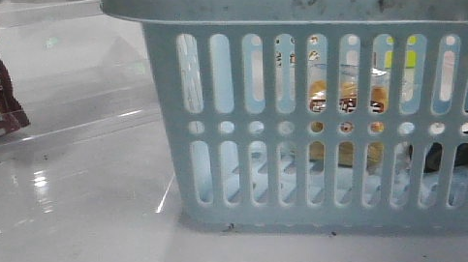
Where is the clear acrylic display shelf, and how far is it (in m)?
(76, 65), 0.664 m
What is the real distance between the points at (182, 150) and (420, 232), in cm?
17.9
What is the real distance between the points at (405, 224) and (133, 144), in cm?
27.0
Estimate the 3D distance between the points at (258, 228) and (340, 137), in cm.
10.4
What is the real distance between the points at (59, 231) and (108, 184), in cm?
6.3
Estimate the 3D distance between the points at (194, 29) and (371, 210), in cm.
17.1
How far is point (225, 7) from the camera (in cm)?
24.8
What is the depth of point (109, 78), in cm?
62.1
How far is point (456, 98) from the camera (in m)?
0.290
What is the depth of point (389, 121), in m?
0.298
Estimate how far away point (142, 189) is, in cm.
39.7
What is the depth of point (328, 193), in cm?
32.6
